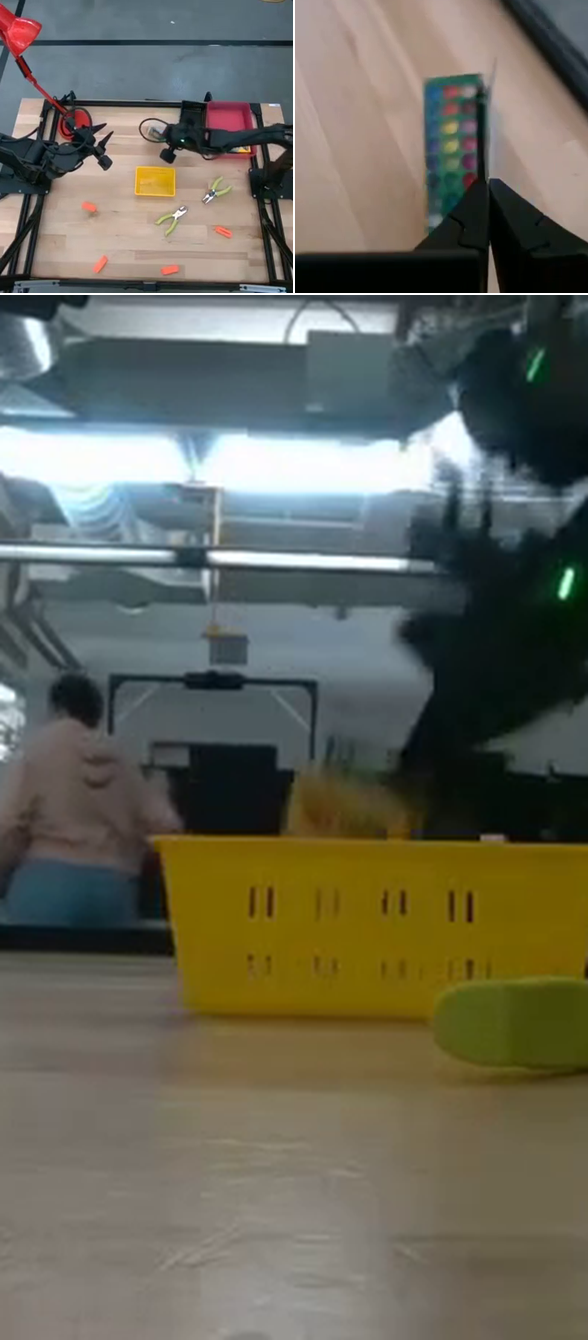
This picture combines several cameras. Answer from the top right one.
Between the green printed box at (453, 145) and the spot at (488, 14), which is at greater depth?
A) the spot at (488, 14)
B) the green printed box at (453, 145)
A)

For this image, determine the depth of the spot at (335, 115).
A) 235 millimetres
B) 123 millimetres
A)

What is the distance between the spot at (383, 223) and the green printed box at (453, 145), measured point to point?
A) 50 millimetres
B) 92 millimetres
B)

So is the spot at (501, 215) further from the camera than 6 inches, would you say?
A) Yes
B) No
B)

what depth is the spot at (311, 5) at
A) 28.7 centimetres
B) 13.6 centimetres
A)

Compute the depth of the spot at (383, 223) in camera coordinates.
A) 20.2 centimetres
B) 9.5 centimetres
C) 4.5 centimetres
A)

